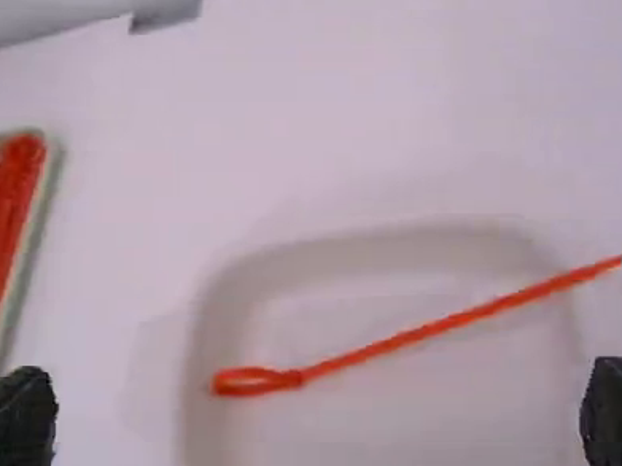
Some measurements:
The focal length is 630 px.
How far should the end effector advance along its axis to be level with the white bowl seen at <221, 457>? Something like 136 mm.
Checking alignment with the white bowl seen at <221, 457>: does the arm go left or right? Left, I think.
